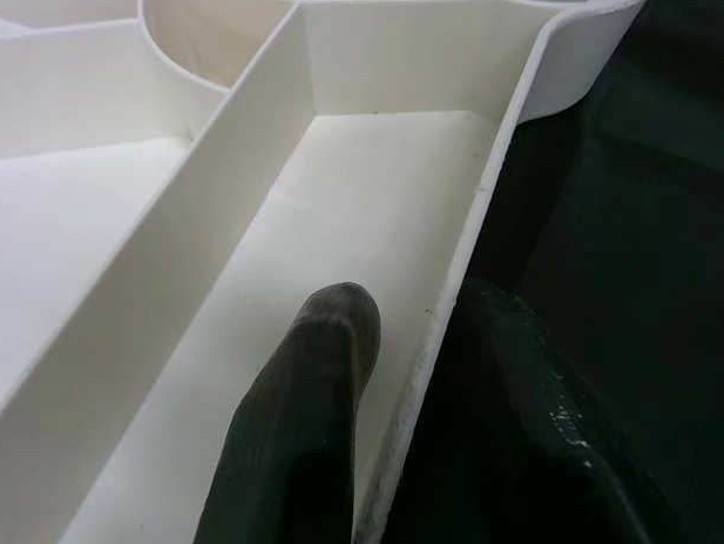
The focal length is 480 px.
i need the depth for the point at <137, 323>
11.2 centimetres.
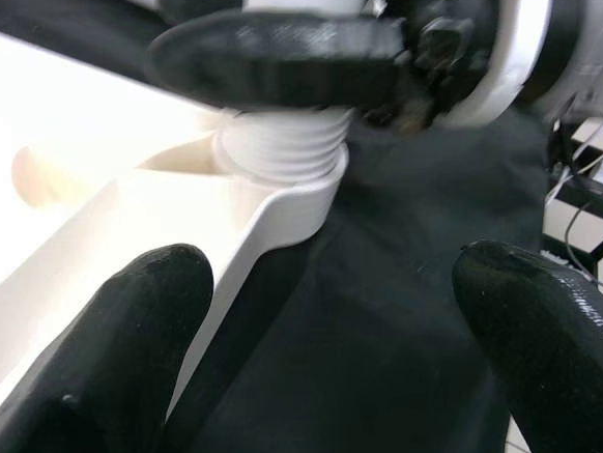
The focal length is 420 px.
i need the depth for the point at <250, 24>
10.0 centimetres.
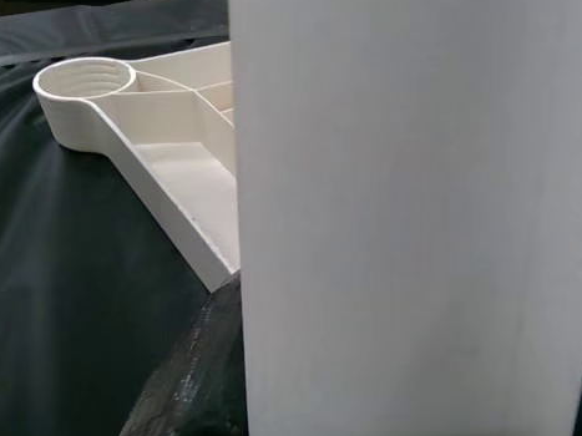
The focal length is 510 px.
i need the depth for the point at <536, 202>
5.1 centimetres.
